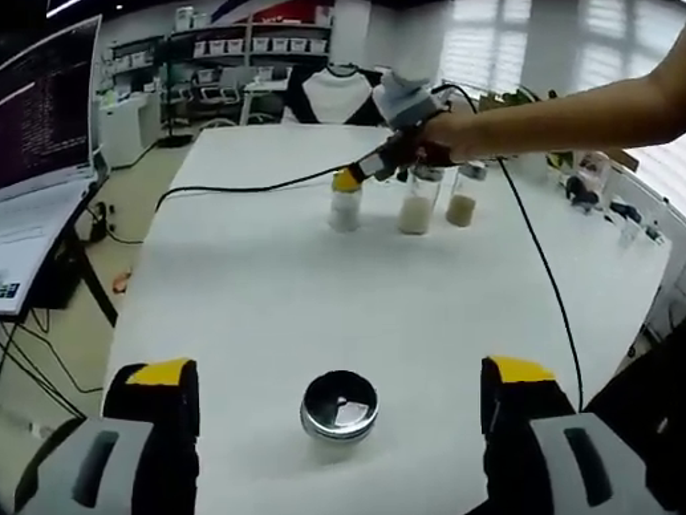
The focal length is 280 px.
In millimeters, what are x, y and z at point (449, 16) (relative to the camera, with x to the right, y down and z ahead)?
(1637, -3619, 2814)

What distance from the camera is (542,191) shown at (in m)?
0.80

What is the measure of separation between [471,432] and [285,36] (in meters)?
5.29

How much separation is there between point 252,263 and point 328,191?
0.844 feet

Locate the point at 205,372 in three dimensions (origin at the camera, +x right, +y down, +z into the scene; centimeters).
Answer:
(-13.3, 11.3, 23.1)

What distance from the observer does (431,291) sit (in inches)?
14.08

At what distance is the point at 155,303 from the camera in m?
0.28

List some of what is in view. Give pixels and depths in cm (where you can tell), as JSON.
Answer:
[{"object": "white round table", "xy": [254, 283], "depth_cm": 33.5}, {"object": "open laptop", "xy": [23, 183]}]

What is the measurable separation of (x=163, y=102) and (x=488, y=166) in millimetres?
4260

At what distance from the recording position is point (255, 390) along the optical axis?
8.94 inches

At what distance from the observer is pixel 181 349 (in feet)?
0.80

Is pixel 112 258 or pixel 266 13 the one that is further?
pixel 266 13

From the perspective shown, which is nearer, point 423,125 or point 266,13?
point 423,125

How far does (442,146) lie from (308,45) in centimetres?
499.1

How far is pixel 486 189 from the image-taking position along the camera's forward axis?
699mm

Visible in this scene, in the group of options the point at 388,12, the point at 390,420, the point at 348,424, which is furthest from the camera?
the point at 388,12

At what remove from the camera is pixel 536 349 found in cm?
28.3

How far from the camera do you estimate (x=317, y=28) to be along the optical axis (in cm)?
363.3
